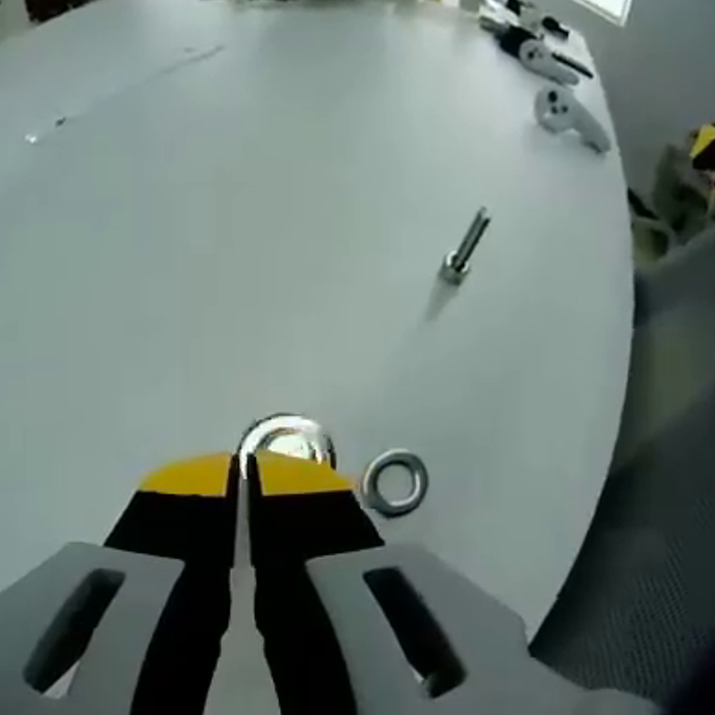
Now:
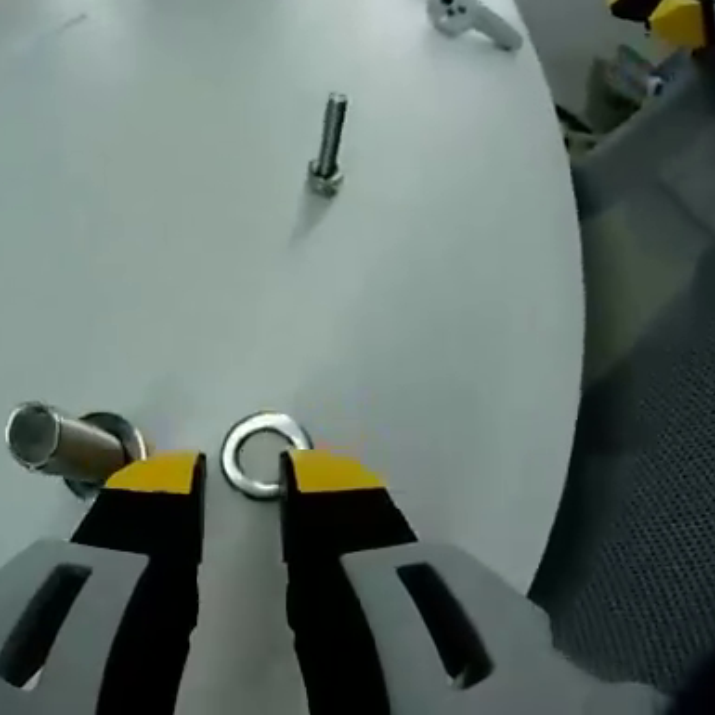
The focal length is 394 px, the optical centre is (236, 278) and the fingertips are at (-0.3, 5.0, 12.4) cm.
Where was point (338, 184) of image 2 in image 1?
[464, 276]
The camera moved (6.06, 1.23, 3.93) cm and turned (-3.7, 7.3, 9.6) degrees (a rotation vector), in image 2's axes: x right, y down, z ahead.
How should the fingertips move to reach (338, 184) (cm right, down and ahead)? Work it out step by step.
Match in image 1: (464, 276)
Lens distortion: too large to triangulate
Depth by eye ≈ 20.9 cm
Right of the camera ≈ 5.7 cm
Down from the camera ≈ -5.2 cm
From the fingertips = (right, down, depth) − fingertips = (5.7, -5.2, 20.9) − (-0.3, 5.0, 12.4) = (6.0, -10.2, 8.5) cm
Between the fingers? no
